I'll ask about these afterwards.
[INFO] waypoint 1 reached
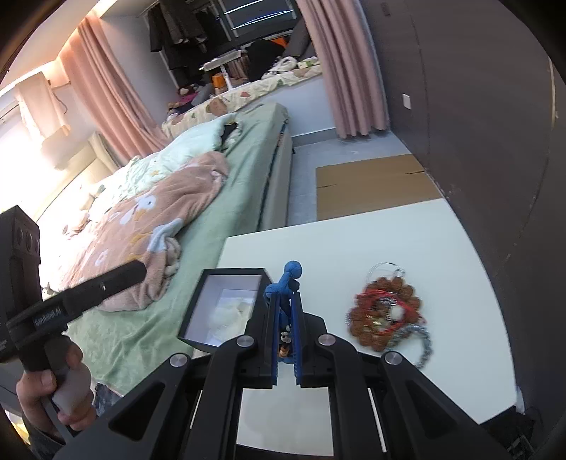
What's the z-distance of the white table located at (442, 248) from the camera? Roughly 266 millimetres from the viewpoint.
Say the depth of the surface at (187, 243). Looks like 496 millimetres.
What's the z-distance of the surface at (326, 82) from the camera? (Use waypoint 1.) Around 1208 millimetres.
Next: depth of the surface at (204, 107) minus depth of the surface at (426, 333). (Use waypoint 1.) 1313 millimetres.
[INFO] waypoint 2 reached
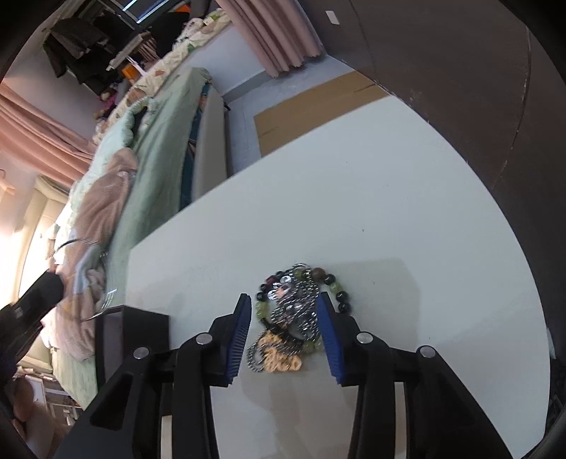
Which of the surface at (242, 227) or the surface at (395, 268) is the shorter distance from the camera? The surface at (395, 268), it seems.
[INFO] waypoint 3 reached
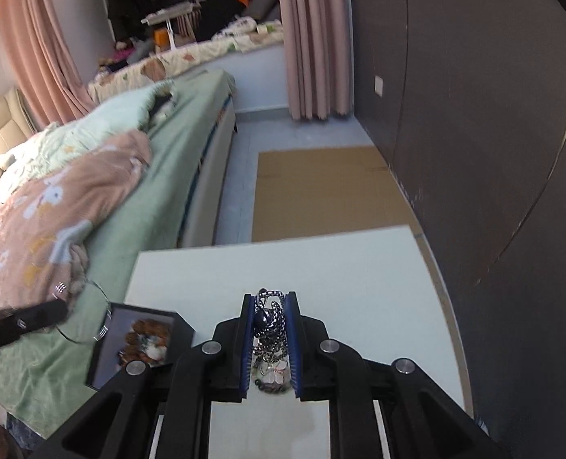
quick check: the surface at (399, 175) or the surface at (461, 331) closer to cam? Looks like the surface at (461, 331).
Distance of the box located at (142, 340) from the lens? Looks like 250 millimetres.
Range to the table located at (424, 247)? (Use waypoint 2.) Estimated at 119 millimetres.
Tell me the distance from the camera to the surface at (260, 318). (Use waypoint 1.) Its depth is about 97 millimetres.
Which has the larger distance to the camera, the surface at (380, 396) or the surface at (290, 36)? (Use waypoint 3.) The surface at (290, 36) is further away.
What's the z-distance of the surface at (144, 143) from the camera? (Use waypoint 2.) Estimated at 572 millimetres.
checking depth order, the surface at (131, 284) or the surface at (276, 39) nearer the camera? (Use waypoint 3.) The surface at (131, 284) is in front.
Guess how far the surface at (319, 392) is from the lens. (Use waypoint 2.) The surface at (319, 392) sits about 117 millimetres away.
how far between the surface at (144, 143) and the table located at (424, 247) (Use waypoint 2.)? Close to 796 millimetres.
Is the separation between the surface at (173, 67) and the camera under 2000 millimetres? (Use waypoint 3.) yes
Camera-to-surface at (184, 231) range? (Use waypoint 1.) Roughly 541 millimetres from the viewpoint.
